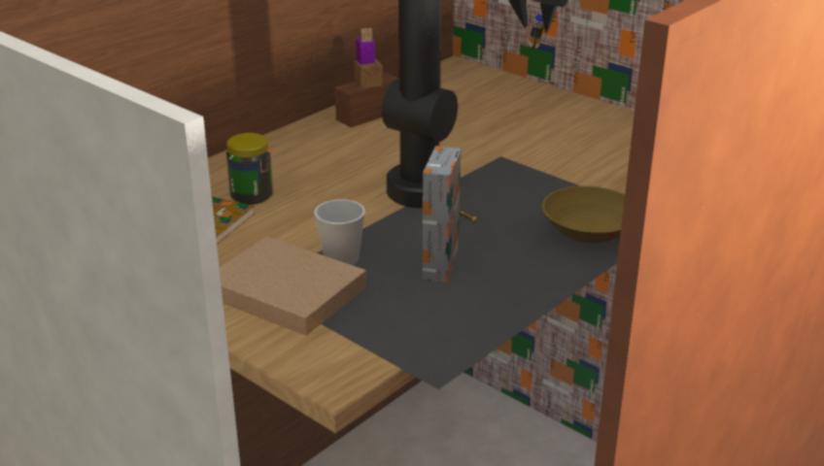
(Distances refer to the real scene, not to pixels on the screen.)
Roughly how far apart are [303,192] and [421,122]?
0.25 m

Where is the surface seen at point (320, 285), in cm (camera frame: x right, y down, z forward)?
(-12.5, 7.2, 144.9)

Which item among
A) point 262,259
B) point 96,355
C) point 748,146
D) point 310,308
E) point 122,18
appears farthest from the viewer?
point 122,18

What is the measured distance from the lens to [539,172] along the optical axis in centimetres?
181.4

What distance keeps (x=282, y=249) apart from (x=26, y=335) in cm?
36.8

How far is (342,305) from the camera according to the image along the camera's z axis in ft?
4.78

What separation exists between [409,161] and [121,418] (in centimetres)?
64.4

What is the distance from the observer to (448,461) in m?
2.40

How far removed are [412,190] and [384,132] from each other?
0.983 ft

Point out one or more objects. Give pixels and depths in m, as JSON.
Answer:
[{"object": "jar", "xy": [249, 168], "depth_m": 1.675}, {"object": "bowl", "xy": [586, 213], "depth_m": 1.673}]

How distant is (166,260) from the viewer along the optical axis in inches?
40.84

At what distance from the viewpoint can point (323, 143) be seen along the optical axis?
6.288 feet

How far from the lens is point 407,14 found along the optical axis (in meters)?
1.57

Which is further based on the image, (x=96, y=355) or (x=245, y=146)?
(x=245, y=146)

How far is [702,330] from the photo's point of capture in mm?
1016

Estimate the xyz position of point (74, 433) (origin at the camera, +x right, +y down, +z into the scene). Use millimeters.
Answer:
(-436, 259, 1372)

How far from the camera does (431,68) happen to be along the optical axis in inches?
63.41

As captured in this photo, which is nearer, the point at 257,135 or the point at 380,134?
the point at 257,135
